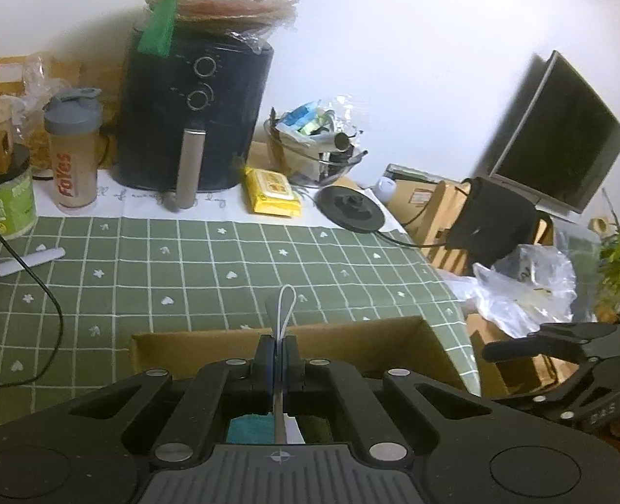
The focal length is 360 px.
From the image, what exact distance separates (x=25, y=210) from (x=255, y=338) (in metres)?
0.427

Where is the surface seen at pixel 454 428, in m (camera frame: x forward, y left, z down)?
(0.063, -0.030, 0.035)

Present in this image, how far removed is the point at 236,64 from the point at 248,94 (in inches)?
2.55

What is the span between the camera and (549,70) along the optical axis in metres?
0.944

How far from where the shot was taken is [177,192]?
54.0cm

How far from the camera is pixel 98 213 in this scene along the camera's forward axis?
0.519m

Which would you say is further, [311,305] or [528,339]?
[311,305]

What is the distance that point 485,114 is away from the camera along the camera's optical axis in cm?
114.0

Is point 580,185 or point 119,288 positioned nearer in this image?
point 119,288

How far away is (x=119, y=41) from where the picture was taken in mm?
671

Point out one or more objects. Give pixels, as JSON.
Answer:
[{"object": "teal cloth", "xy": [248, 429]}]

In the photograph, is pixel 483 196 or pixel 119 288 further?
pixel 483 196

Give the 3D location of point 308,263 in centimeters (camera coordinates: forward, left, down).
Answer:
(60.6, 0.2, 2.0)

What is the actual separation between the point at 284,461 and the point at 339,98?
34.73 inches

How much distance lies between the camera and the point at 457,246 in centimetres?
85.0

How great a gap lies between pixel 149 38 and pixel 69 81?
1.513 feet

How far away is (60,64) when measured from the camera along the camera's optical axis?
1.970 ft

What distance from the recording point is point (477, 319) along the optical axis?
741 mm
